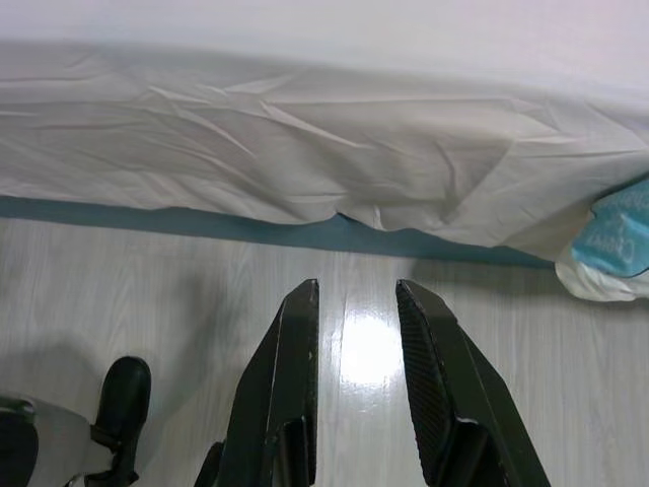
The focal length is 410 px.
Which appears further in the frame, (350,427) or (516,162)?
(350,427)

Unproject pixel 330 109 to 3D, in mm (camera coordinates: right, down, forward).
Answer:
(1, -89, 285)

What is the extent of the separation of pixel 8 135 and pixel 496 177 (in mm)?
416

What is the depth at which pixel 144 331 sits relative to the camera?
654 millimetres

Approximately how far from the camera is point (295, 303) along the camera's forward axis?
0.303 feet

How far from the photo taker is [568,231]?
1.376 ft

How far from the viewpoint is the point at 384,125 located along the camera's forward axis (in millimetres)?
295

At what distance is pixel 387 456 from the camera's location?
62.4 cm

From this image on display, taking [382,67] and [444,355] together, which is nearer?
[444,355]

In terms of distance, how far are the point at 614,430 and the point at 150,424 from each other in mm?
723

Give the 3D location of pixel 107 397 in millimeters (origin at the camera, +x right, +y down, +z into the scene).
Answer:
(-324, 236, 600)

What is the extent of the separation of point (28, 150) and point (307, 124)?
27.2 centimetres

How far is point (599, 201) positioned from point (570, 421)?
0.465 metres

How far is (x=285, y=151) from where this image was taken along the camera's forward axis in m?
0.328

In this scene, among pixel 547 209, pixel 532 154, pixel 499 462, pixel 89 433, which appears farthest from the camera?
pixel 89 433

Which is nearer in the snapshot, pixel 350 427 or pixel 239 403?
pixel 239 403

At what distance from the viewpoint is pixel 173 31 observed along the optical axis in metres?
0.258

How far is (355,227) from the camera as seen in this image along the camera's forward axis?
544 mm

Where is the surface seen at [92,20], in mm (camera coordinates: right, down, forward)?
(-153, -140, 265)

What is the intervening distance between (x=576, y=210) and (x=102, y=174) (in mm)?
465

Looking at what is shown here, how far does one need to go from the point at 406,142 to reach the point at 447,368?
25.4 centimetres

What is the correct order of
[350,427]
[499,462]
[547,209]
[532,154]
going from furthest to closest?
[350,427]
[547,209]
[532,154]
[499,462]

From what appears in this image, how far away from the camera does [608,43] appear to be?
0.279 metres
